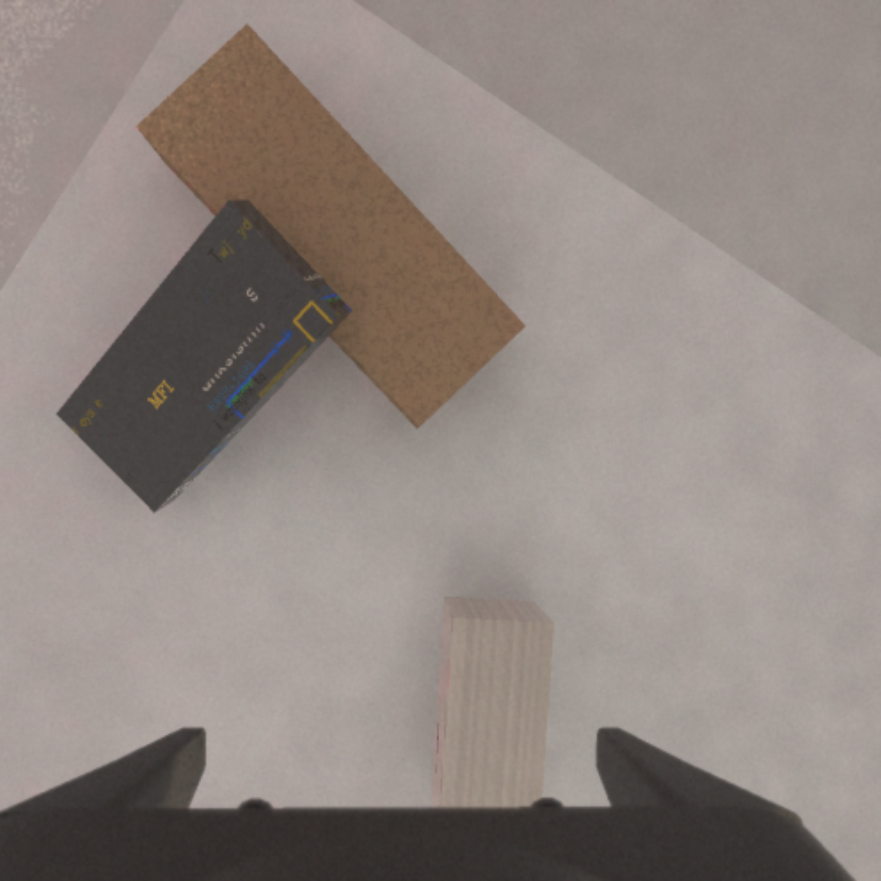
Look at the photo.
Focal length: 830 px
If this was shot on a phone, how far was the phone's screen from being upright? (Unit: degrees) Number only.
86
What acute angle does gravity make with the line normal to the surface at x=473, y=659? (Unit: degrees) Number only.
0
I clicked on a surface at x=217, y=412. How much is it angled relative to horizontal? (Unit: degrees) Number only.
23
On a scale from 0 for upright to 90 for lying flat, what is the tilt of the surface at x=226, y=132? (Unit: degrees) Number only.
90
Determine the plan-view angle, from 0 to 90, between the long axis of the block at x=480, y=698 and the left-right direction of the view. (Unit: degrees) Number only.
86
